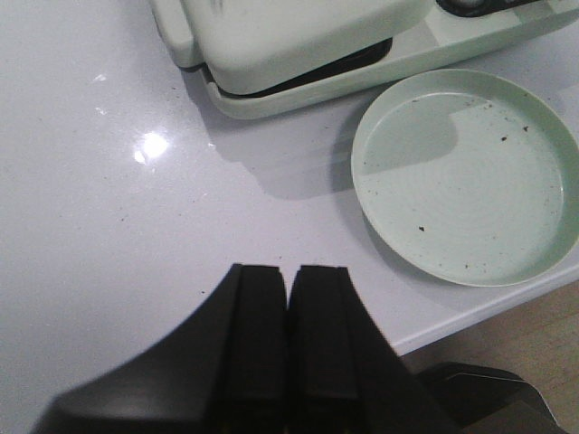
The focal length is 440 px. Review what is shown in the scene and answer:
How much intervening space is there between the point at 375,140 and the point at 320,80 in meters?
0.076

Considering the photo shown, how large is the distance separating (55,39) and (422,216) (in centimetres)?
35.8

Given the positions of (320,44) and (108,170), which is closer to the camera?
(320,44)

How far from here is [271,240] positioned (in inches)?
13.56

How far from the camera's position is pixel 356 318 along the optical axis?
8.8cm

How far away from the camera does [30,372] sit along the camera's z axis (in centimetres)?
30.6

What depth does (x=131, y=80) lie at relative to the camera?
392 mm

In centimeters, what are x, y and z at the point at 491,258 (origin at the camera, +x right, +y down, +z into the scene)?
(15.3, 4.6, 33.9)

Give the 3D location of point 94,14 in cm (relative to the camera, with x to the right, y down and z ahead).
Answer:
(-18.2, -16.9, 41.6)

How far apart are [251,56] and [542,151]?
255 mm

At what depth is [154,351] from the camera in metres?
0.074

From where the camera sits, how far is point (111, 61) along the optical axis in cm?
39.8

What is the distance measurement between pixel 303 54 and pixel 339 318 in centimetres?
23.6

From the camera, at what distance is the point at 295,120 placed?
0.383 metres

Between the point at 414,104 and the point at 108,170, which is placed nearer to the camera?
the point at 108,170

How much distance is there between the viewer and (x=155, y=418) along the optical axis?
0.060 m

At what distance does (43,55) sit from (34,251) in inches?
7.11

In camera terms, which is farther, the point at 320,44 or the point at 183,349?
the point at 320,44

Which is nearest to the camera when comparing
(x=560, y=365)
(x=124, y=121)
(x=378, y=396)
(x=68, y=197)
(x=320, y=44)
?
(x=378, y=396)

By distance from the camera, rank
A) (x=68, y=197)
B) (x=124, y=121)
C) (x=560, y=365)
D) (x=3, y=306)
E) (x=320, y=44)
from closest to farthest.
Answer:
(x=320, y=44)
(x=3, y=306)
(x=68, y=197)
(x=124, y=121)
(x=560, y=365)

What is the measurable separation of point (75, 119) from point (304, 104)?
0.194m

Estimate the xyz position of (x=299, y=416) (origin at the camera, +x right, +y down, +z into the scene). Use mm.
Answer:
(2, 35, 71)

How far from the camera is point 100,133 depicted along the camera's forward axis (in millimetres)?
372
